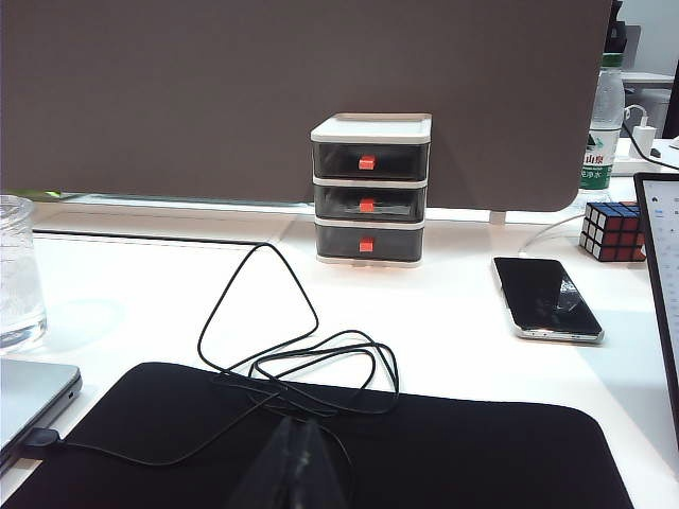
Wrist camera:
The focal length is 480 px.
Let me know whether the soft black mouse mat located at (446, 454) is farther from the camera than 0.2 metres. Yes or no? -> Yes
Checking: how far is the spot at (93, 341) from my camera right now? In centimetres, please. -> 44.4 centimetres
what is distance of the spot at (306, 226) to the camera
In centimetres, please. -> 71.7 centimetres
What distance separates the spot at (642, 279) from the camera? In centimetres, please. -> 54.7 centimetres
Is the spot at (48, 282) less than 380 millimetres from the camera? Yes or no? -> No
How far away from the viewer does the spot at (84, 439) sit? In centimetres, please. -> 32.4 centimetres
